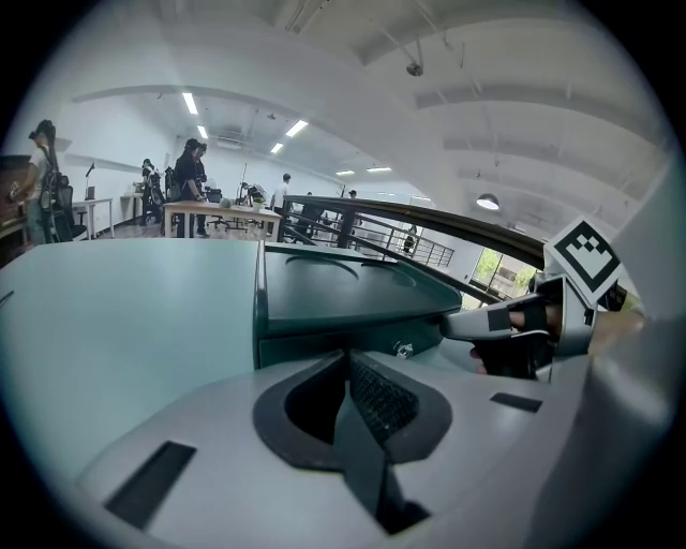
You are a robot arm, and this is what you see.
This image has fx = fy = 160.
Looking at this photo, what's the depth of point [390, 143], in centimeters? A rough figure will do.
242 centimeters
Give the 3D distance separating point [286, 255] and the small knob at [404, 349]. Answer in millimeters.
162 millimeters
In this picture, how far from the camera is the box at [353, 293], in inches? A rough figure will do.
5 inches
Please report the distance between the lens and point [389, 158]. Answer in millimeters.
2578 millimeters
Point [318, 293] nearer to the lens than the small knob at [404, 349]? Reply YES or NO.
YES
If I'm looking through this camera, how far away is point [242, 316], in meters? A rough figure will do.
0.16 meters
